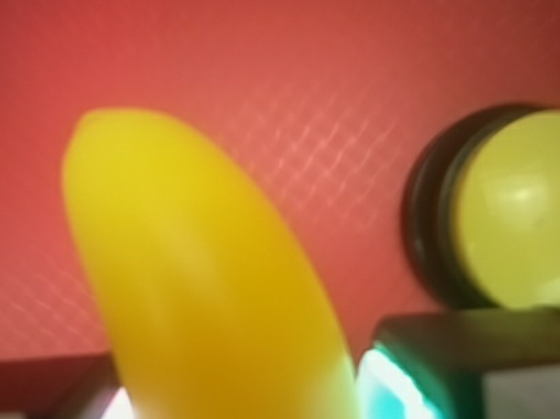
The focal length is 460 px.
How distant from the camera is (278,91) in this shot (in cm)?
19.0

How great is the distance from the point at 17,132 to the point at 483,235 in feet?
0.615

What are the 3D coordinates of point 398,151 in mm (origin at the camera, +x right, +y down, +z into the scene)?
(49, -24, 191)

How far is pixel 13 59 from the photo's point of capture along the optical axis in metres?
0.186

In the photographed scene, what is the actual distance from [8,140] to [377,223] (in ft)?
0.523

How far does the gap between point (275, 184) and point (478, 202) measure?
3.01 inches

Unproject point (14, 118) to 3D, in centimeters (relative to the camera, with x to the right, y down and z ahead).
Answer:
(-11.3, -3.9, 18.5)

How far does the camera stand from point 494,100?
0.193m

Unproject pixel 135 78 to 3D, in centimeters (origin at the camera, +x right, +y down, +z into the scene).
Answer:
(-6.0, -5.5, 18.8)

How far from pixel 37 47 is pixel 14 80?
0.057ft

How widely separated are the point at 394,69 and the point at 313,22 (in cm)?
3.9

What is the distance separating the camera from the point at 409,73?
192mm

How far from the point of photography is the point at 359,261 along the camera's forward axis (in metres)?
0.188

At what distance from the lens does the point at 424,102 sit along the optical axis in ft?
0.630

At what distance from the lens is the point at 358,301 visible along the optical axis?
0.188 metres

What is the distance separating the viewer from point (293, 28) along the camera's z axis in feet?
0.628

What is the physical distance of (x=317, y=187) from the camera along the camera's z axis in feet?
0.620
